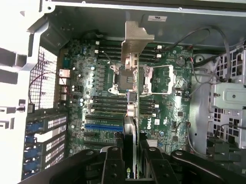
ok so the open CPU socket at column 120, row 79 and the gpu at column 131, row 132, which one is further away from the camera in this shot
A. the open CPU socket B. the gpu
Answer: A.
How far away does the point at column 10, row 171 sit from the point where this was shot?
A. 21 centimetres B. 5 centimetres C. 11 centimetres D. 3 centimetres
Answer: A.
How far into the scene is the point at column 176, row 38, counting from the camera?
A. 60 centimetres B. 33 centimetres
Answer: B.
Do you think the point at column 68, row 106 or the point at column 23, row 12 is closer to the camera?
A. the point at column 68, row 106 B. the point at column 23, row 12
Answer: B.
